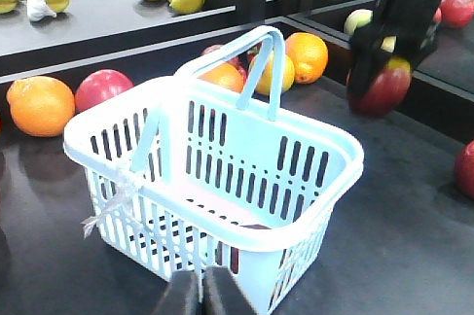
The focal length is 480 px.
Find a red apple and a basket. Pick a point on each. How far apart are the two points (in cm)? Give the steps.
Red apple: pixel (459, 4), depth ≈ 114.1 cm
Basket: pixel (206, 176), depth ≈ 64.6 cm
Difference in the image plane ≈ 73.2 cm
Depth difference = 114.1 - 64.6 = 49.5 cm
Straight-line distance = √(difference in the image plane² + depth difference²) = √(73.2² + 49.5²) = 88.4 cm
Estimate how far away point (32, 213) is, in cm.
61.9
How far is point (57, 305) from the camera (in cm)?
50.2
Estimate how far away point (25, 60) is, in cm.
86.4
